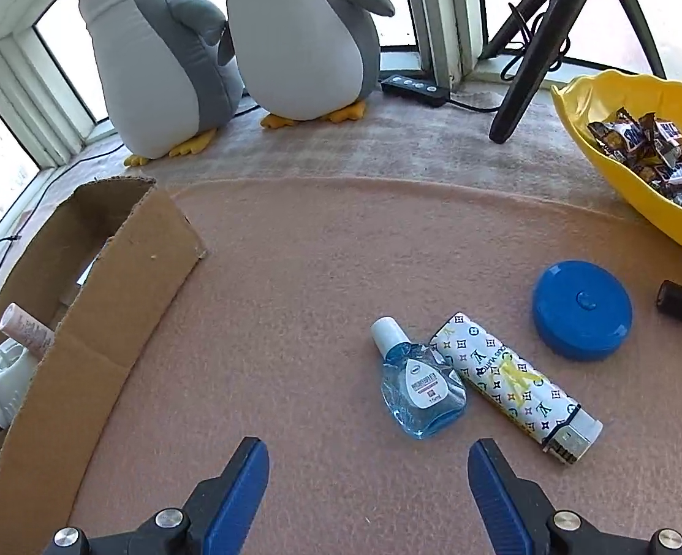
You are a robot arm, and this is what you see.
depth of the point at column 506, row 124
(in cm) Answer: 24.0 cm
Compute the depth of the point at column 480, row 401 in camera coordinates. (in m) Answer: 0.144 m
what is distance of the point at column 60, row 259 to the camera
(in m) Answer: 0.282 m
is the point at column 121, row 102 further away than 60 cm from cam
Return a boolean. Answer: False
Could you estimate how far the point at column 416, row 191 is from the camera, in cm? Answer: 23.3 cm
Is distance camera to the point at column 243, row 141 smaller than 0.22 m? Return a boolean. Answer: False
